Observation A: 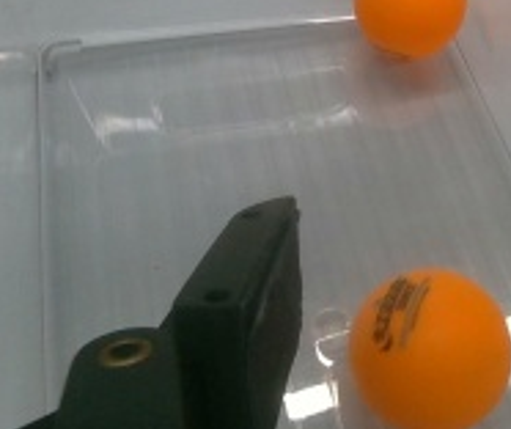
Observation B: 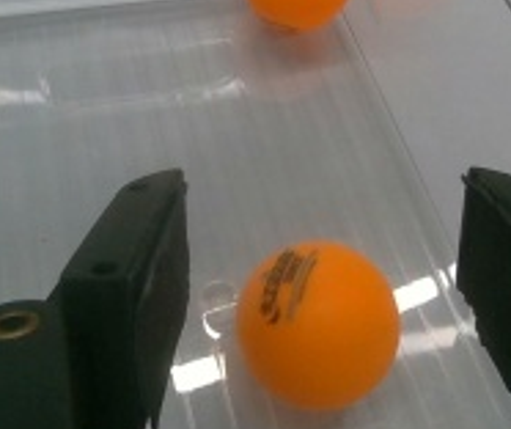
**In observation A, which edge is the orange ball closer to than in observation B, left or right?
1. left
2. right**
2

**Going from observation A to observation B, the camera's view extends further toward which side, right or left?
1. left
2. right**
2

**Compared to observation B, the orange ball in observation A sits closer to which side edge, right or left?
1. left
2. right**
2

